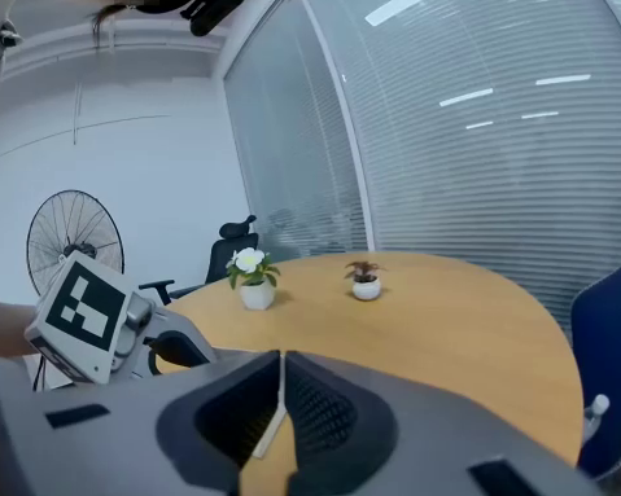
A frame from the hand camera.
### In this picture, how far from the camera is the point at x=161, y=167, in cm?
I'd estimate 127.6 cm.

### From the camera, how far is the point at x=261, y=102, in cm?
The depth is 115.1 cm.

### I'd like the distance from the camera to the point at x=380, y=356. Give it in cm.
Around 25.4 cm.

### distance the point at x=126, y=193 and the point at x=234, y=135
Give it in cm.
~103.1 cm

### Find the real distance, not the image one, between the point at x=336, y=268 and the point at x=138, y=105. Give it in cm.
Roughly 211.5 cm.

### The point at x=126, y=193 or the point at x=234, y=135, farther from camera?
The point at x=234, y=135, it's more distant.

